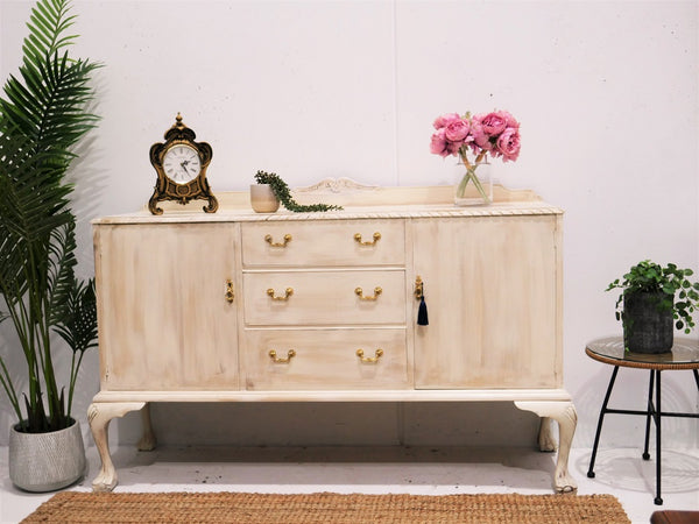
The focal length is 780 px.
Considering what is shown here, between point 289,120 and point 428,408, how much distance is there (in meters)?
1.31

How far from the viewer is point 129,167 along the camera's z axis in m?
3.22

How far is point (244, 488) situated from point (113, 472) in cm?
49

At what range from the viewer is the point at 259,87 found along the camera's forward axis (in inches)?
124

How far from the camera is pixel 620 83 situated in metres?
3.02

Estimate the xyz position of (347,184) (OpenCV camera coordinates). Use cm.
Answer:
(-1, -31, 308)

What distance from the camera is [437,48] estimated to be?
3066 millimetres

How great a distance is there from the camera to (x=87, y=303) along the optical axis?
9.93 feet

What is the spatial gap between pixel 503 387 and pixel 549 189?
0.86 meters

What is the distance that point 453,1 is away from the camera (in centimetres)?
305

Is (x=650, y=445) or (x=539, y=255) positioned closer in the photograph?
(x=539, y=255)

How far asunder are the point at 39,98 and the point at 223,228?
94 cm

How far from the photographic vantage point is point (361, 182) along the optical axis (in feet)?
10.3

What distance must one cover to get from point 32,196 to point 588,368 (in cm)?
222

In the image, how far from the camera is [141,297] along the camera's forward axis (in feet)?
9.05

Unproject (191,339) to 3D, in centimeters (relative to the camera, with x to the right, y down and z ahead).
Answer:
(-56, 27, 276)

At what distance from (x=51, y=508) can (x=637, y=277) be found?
219 cm

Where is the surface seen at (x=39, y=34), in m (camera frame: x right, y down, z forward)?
(-1.19, -0.88, 2.99)

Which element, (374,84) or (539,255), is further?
(374,84)

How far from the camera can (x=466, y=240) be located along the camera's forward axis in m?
2.65
